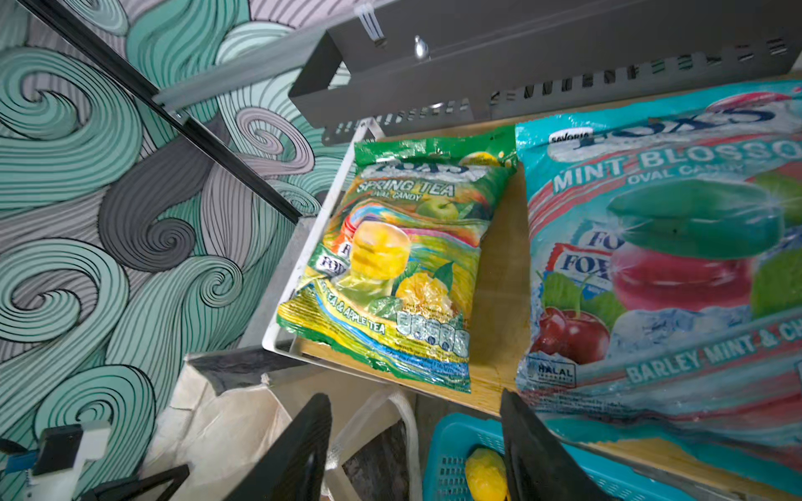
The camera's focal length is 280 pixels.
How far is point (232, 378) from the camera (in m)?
0.302
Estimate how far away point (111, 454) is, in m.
0.559
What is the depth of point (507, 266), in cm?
17.2
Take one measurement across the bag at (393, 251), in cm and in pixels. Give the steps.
Actual span ~ 15.5 cm
Opposite edges: (370, 365), (417, 140)
Apparent span = sqrt((417 - 370)**2 + (365 - 140)**2) = 230 px
